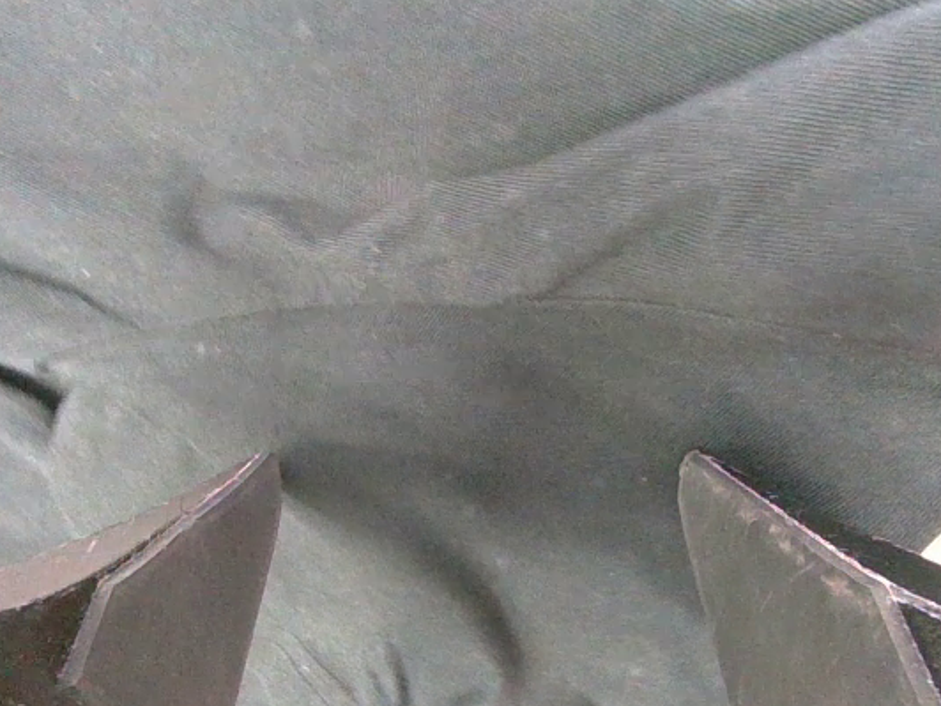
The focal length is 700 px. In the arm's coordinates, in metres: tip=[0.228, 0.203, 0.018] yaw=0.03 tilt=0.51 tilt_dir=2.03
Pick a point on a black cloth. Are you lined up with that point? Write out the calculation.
Black cloth: at (474, 236)
Spot straight below the gripper: (494, 442)
Error right in the image ~ -0.004 m
Error up in the image ~ 0.048 m
Image right, in the arm's axes = (cos(yaw), sin(yaw)) = (cos(0.03), sin(0.03)) = (1.000, 0.030)
Image up, in the arm's axes = (-sin(yaw), cos(yaw)) = (-0.030, 1.000)
Move = error right * image right + error up * image up = -0.004 * (1.000, 0.030) + 0.048 * (-0.030, 1.000) = (-0.005, 0.048) m
Goal = tip + move = (0.228, 0.203) + (-0.005, 0.048) = (0.223, 0.251) m
Distance to move = sqrt((-0.005)**2 + 0.048**2) = 0.048 m
Lined up (within 0.02 m)? 0.048 >= 0.02, so no
